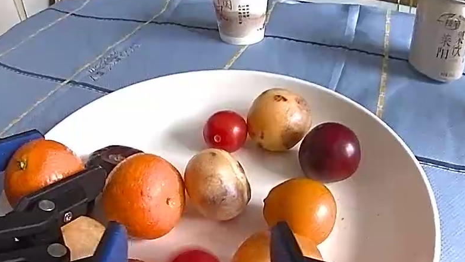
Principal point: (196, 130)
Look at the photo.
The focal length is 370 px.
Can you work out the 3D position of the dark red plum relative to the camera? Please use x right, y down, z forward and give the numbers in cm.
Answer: [7.7, 0.8, 21.2]
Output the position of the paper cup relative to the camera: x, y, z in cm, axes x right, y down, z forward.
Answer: [4.0, -14.4, 37.4]
